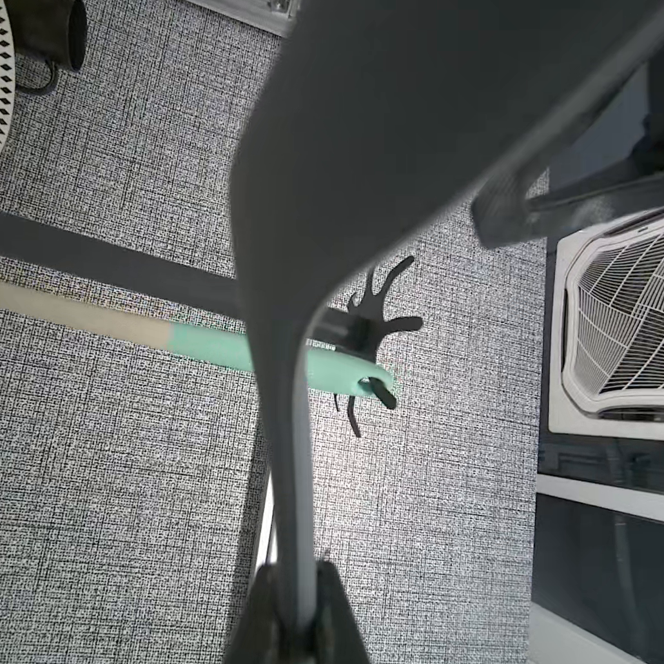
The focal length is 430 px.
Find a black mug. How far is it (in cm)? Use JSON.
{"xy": [44, 9], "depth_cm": 53.5}
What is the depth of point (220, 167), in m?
0.712
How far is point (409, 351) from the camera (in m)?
0.758
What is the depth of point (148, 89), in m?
0.696
